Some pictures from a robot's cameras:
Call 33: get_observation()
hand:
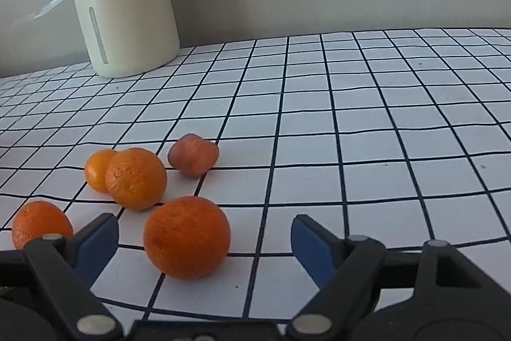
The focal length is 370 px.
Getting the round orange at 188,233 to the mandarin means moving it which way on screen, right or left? Left.
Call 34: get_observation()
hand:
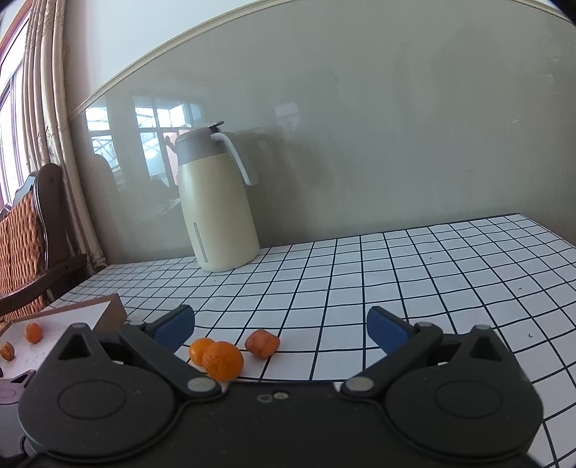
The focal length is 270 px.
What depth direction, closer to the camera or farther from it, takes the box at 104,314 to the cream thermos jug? Farther.
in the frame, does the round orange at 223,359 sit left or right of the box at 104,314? Right.
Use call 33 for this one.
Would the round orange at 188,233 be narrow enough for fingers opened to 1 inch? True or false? False.
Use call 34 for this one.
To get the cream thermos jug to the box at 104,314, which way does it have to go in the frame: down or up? Down.
